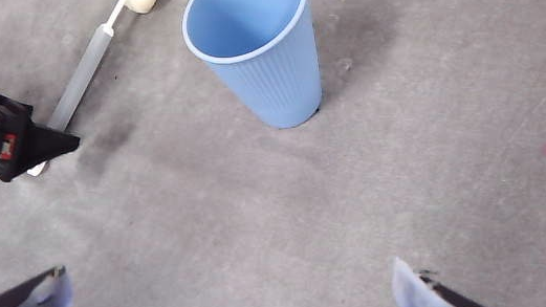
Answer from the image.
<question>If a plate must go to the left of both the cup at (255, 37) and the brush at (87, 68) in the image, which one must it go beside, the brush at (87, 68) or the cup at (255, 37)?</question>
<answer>the brush</answer>
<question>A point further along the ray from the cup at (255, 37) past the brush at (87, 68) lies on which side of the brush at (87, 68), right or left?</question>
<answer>left</answer>
